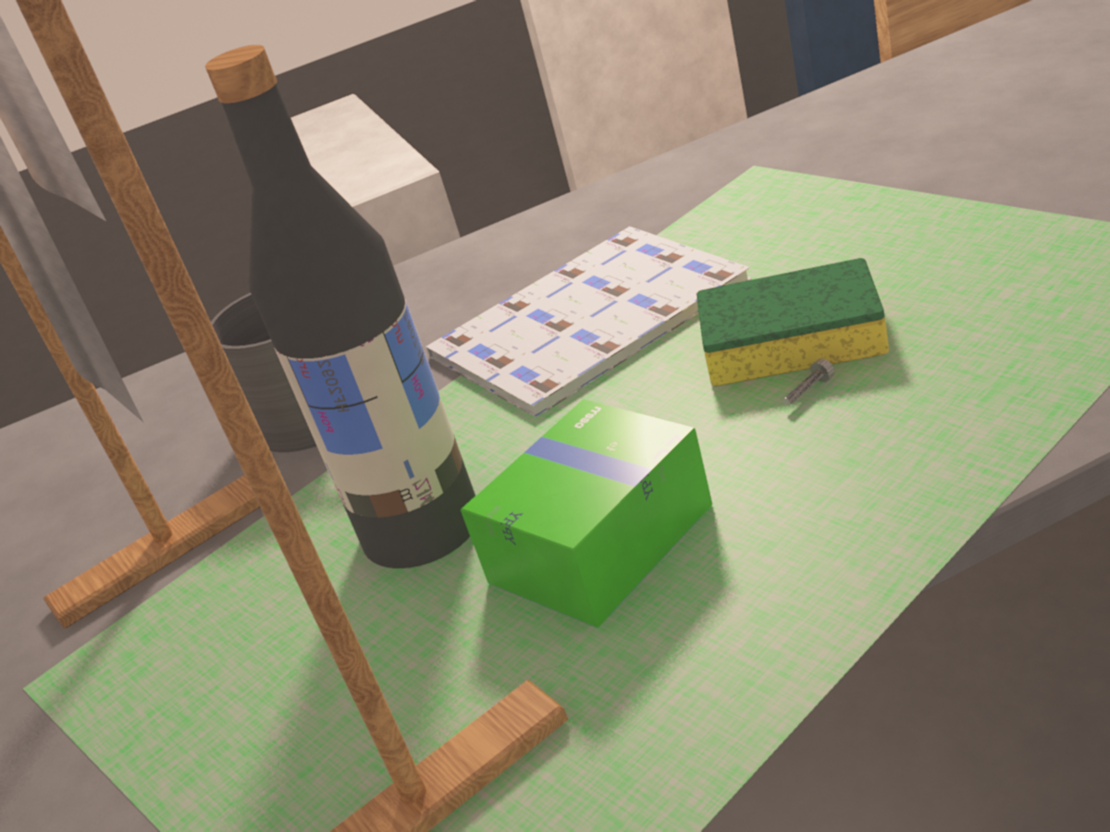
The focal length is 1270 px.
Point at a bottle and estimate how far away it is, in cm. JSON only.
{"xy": [343, 335], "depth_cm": 66.0}
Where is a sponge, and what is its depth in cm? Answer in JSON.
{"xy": [791, 322], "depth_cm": 80.3}
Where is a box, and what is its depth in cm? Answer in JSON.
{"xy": [589, 509], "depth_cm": 65.9}
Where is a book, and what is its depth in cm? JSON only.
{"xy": [583, 319], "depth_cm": 91.7}
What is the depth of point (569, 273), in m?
0.981
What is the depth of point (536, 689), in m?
0.625
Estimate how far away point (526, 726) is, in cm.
60.7
